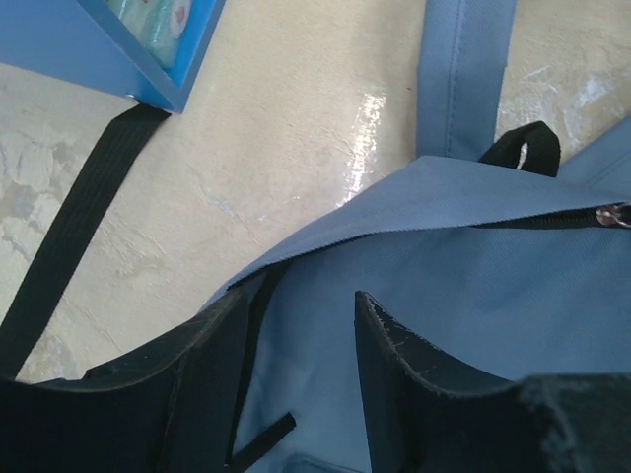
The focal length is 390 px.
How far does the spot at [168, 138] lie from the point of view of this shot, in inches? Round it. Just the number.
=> 11
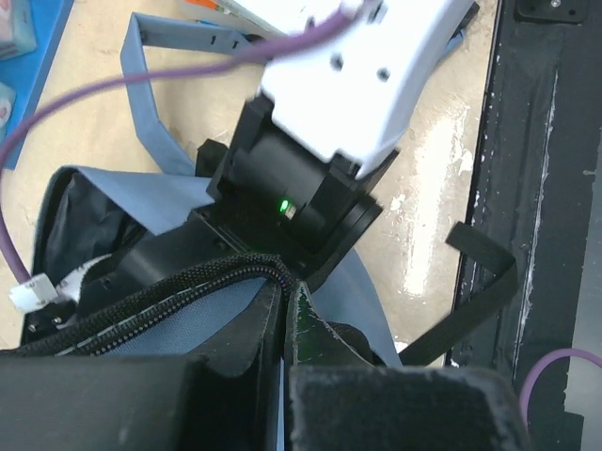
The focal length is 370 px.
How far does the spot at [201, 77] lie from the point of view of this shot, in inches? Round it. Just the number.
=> 17
